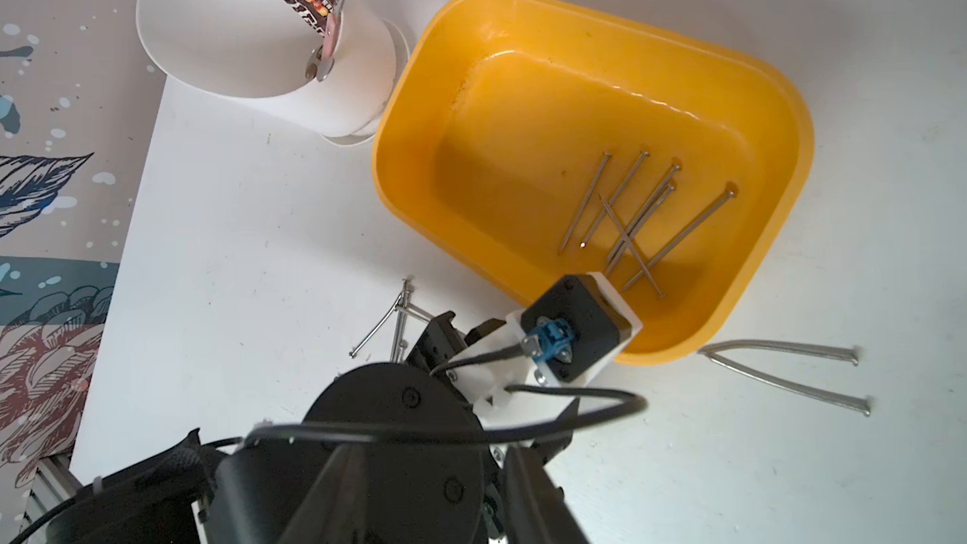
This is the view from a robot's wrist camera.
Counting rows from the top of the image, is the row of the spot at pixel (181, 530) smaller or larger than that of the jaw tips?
larger
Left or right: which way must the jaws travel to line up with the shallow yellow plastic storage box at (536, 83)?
right
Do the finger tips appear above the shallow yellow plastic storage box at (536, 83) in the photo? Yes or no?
no
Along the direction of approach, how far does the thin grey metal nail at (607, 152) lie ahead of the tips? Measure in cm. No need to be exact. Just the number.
23
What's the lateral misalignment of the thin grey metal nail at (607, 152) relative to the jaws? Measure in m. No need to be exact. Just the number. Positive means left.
-0.12
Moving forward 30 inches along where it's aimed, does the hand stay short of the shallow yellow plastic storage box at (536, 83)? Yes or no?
no
